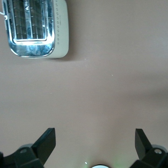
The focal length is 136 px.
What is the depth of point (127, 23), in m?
0.57
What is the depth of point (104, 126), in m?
0.65
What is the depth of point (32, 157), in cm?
10.0
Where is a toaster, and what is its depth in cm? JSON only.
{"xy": [35, 28], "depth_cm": 43.8}
